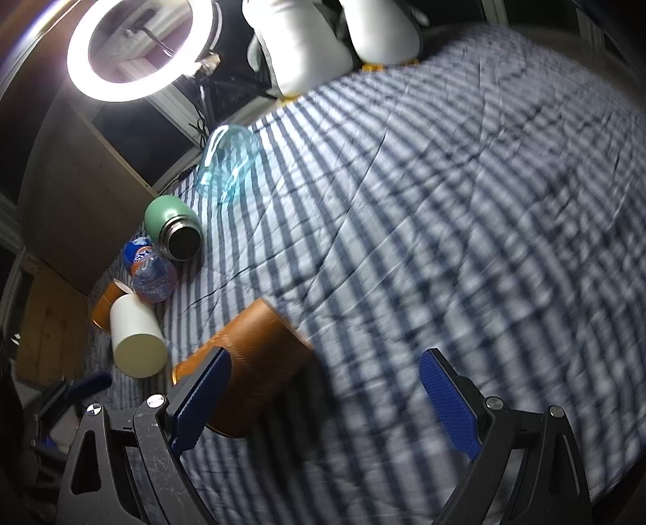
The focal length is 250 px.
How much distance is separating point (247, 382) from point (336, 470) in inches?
3.70

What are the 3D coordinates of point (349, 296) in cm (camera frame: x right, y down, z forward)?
(2.0, 1.3, 19.5)

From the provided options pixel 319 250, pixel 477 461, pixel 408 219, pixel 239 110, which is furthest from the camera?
pixel 239 110

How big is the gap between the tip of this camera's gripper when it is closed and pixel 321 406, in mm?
70

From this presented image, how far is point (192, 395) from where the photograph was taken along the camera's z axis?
81 millimetres

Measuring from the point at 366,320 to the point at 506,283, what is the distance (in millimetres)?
108

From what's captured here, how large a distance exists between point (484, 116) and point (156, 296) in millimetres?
482

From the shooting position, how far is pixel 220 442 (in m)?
0.191

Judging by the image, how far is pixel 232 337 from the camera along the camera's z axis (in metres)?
0.155

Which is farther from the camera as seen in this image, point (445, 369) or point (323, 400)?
point (323, 400)

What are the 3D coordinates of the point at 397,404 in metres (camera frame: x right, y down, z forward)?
(0.050, 0.083, 0.147)

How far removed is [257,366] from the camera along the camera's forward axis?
150mm

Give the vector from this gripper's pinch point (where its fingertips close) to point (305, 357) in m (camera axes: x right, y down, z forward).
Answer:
(-0.014, 0.017, 0.039)

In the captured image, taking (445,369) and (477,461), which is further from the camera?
(445,369)

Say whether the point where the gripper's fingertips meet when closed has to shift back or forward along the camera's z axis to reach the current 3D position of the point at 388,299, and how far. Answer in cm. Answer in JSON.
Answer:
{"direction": "forward", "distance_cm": 4.9}

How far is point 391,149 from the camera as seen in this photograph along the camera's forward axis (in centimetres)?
22.9

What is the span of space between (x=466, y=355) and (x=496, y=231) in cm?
9.7

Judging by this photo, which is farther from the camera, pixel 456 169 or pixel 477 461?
pixel 456 169

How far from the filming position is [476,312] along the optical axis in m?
0.145

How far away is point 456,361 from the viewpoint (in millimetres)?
141

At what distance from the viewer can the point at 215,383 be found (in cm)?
10.2

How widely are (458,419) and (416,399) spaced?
7.8cm

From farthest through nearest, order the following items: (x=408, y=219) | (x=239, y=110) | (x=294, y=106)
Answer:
(x=239, y=110) > (x=294, y=106) > (x=408, y=219)

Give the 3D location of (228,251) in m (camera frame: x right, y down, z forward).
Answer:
(-0.114, -0.034, 0.285)

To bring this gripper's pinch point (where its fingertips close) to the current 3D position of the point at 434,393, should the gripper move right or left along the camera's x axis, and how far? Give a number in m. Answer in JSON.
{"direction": "right", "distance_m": 0.050}

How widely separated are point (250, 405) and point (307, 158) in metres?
0.274

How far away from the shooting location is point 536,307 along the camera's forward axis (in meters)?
0.124
